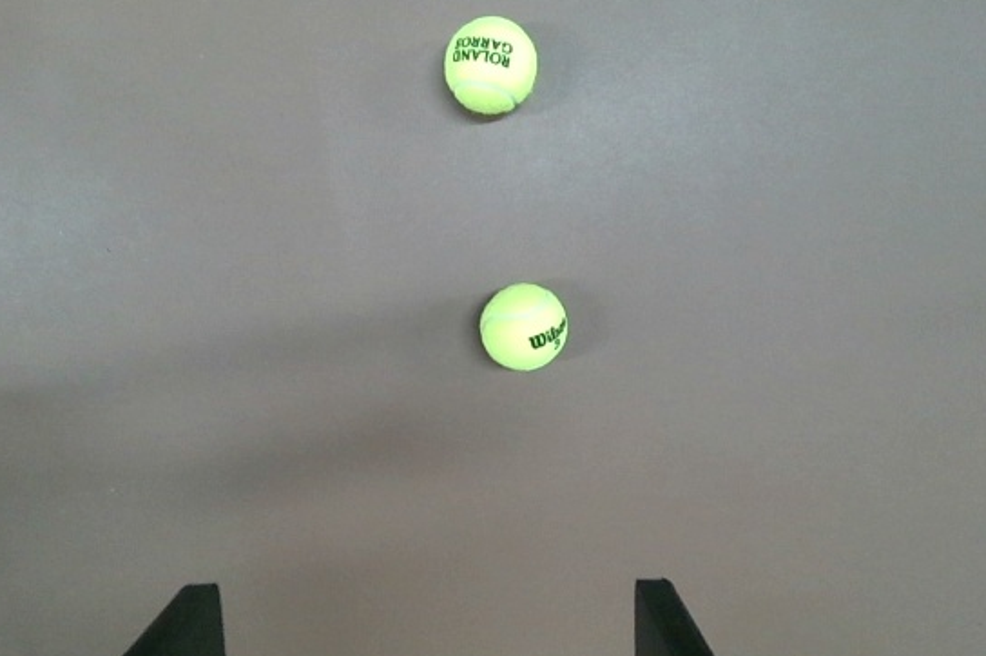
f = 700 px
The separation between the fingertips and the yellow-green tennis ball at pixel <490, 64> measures 411 millimeters.
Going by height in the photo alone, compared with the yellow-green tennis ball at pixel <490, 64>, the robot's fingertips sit lower.
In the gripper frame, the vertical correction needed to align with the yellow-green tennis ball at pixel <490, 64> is 212 millimeters up.
